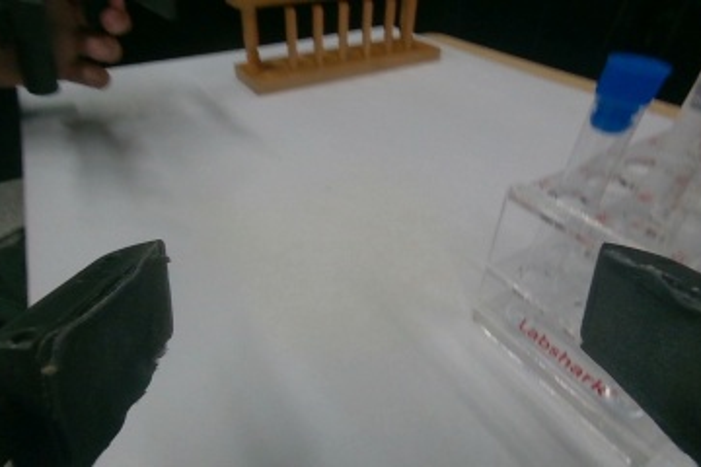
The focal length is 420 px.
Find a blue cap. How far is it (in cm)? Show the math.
Pixel: (635, 72)
Edge pixels: (600, 79), (647, 103)
Size in the image = sqrt((647 - 600)^2 + (103 - 79)^2) = 53 px
Physical size ≈ 1.5 cm
Depth = focal length * physical size / size in the image = 420 * 1.5 / 53 = 11.9 cm
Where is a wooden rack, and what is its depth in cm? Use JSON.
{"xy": [295, 71], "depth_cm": 44.2}
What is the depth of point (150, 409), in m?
0.164
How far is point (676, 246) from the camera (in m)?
0.131
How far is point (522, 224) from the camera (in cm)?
16.4
